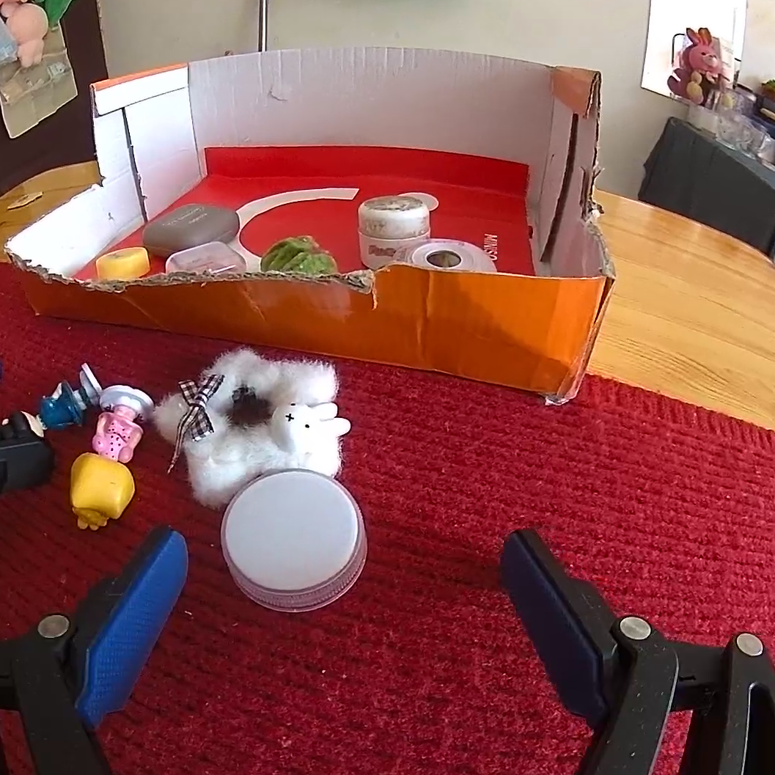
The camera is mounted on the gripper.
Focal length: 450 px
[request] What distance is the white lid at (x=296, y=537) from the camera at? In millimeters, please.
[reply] 107
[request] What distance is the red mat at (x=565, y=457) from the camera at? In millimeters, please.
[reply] 138
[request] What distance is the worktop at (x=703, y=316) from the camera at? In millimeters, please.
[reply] 204
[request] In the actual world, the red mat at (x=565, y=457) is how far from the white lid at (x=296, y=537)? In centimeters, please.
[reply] 9.3
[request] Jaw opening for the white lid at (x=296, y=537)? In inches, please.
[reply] 1.4
